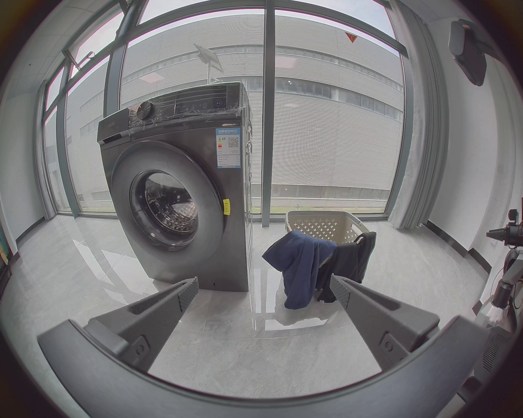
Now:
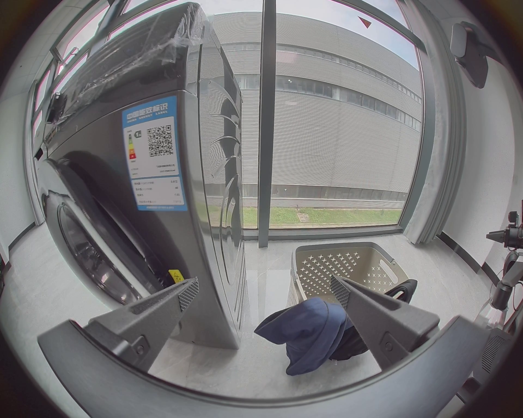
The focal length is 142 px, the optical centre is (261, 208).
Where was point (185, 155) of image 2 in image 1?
[242, 148]
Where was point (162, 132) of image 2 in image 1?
[234, 139]
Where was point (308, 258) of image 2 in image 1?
[298, 221]
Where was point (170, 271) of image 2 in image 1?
[224, 200]
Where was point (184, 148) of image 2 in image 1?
[242, 145]
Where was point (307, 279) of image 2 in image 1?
hidden
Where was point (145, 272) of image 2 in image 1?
[216, 195]
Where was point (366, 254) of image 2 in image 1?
[342, 220]
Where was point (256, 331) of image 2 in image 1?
[263, 256]
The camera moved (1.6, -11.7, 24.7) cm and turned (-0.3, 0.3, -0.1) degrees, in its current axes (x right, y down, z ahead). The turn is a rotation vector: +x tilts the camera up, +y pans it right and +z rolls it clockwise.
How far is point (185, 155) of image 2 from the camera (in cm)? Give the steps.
Match in image 1: (242, 148)
Lens distortion: too large to triangulate
Depth by eye ≈ 11.5 cm
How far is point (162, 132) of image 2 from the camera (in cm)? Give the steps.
Match in image 1: (234, 139)
Lens distortion: too large to triangulate
Depth by eye ≈ 10.1 cm
